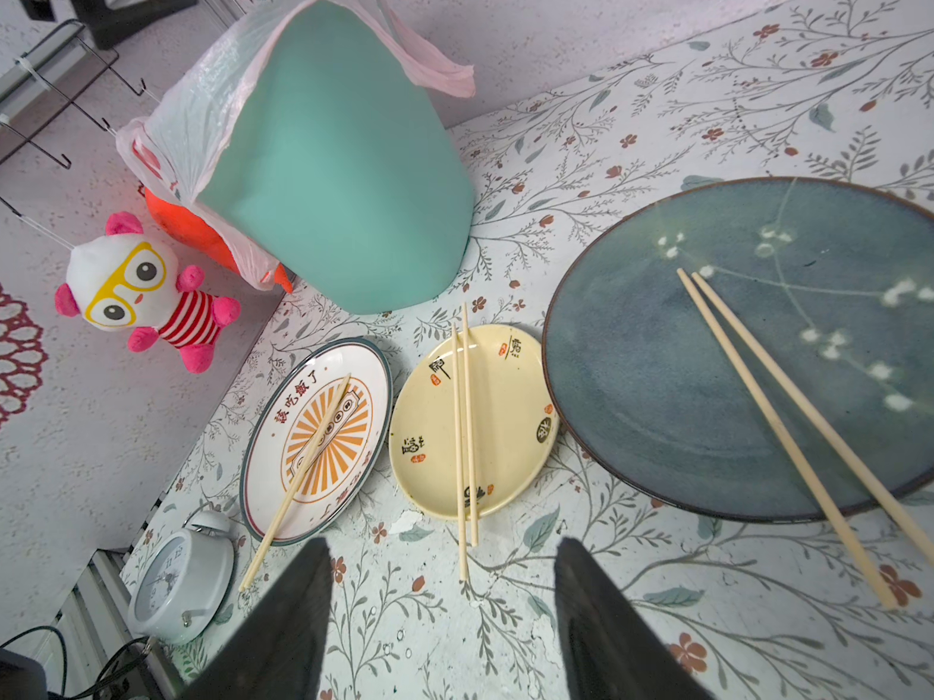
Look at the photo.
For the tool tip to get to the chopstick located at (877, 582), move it 166 millimetres right, 60 millimetres down and 36 millimetres forward.
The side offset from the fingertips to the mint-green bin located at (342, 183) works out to 84 millimetres left.
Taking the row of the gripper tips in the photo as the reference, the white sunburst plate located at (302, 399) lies above it.
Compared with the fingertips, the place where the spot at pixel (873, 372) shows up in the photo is higher.
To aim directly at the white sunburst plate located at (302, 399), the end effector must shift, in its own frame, down.
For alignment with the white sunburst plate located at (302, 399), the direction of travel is left.
